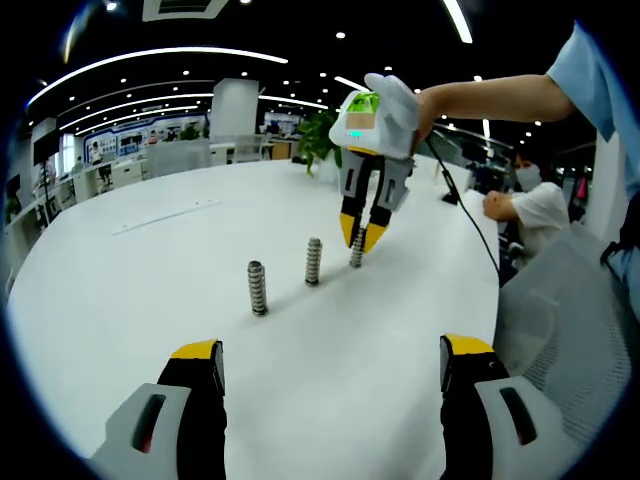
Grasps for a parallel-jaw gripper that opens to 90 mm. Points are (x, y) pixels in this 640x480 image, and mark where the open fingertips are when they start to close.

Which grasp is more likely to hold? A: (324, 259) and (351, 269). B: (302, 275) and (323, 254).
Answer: B

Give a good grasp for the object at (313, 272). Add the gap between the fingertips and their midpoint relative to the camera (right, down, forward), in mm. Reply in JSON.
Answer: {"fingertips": [[295, 254], [332, 273]], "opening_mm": 54, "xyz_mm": [-18, 24, 242]}

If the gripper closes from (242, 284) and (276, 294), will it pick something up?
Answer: Yes

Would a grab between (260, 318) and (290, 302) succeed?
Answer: No

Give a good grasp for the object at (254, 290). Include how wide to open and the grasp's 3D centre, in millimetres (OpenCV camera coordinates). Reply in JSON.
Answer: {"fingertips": [[235, 290], [281, 292]], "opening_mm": 44, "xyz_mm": [-66, 46, 189]}

